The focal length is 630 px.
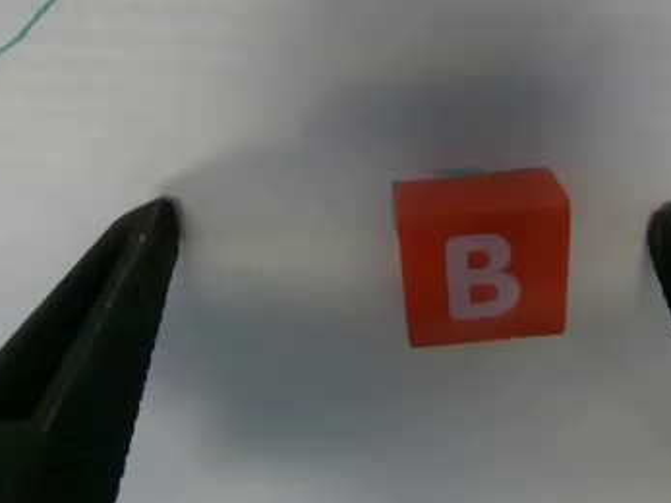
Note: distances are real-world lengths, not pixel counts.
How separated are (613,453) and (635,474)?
0.035 feet

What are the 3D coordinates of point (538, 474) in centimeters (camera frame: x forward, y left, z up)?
(15.7, -5.2, -5.7)

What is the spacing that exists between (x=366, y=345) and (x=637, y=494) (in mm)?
86

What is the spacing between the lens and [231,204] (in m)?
0.123

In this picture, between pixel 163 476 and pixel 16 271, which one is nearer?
pixel 16 271

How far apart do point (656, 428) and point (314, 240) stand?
0.096 meters

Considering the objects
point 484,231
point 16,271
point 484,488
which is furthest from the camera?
point 484,488

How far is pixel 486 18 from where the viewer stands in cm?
10.4

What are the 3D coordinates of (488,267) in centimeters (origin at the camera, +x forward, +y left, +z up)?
(10.9, -2.7, -0.3)

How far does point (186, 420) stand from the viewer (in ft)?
0.498

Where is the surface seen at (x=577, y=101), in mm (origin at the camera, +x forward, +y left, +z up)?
(110, -44, 27)

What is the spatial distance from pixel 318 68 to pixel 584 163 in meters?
0.053

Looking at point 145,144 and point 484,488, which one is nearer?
point 145,144

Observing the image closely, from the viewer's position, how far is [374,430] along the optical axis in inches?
5.94

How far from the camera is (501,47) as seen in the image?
10.6 centimetres

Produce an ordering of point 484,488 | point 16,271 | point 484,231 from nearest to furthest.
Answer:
point 484,231
point 16,271
point 484,488

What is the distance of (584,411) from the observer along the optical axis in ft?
0.478

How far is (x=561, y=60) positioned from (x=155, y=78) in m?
0.072

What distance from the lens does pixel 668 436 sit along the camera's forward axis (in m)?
0.149

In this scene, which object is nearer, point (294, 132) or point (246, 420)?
point (294, 132)

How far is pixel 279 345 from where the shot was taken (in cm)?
14.0

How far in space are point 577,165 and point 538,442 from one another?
7.2cm

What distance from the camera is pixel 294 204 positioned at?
123 millimetres
